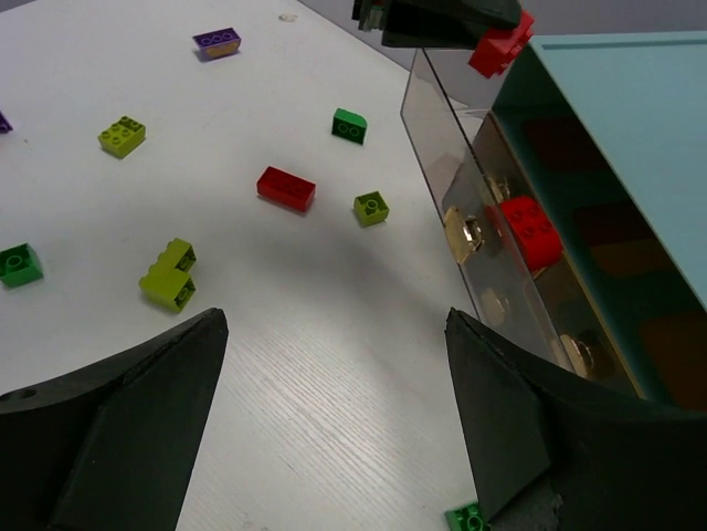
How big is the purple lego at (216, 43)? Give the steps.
Actual size: about 6.0 cm
Edge pixels: (200, 48), (240, 38)
Size in pixels = sqrt((240 - 200)^2 + (48 - 38)^2) = 41 px
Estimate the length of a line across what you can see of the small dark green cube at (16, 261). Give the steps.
Actual size: about 3.8 cm
Edge pixels: (12, 248), (24, 283)
Size in pixels = sqrt((24 - 12)^2 + (283 - 248)^2) = 37 px
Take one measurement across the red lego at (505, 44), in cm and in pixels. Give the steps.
Actual size: about 2.4 cm
Edge pixels: (489, 30), (517, 55)
Size in pixels = sqrt((517 - 489)^2 + (55 - 30)^2) = 38 px
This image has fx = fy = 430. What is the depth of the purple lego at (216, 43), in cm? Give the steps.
Distance from the camera = focal length * actual size / size in pixels = 430 * 6.0 / 41 = 62.9 cm
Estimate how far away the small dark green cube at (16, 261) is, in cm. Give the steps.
Distance from the camera = focal length * actual size / size in pixels = 430 * 3.8 / 37 = 44.2 cm
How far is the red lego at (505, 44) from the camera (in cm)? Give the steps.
Distance from the camera = focal length * actual size / size in pixels = 430 * 2.4 / 38 = 27.2 cm
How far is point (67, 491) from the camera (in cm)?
6.8
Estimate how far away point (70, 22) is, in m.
0.644
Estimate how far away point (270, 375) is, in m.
0.425
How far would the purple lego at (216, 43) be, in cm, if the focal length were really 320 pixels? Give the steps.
Distance from the camera = focal length * actual size / size in pixels = 320 * 6.0 / 41 = 46.8 cm
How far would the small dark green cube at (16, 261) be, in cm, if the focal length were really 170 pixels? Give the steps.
Distance from the camera = focal length * actual size / size in pixels = 170 * 3.8 / 37 = 17.5 cm
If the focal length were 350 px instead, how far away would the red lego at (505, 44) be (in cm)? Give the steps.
Distance from the camera = focal length * actual size / size in pixels = 350 * 2.4 / 38 = 22.1 cm
